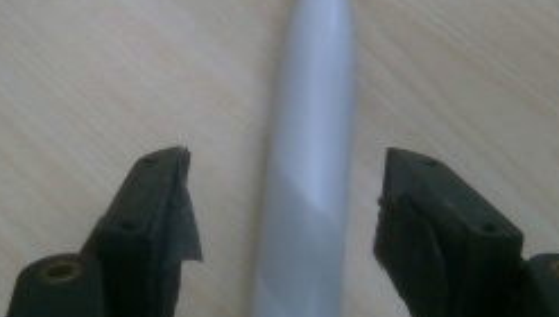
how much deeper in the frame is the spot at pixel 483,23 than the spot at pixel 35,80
Around 1.5 in deeper.
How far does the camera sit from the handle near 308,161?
The camera is 5.9 in from the handle near 308,161.
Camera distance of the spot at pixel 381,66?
7.3 in, roughly.
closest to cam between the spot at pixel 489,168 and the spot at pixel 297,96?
The spot at pixel 297,96, it seems.
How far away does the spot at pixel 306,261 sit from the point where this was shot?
The camera is 5.6 in from the spot at pixel 306,261.
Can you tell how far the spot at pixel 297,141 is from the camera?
About 6.0 in from the camera.
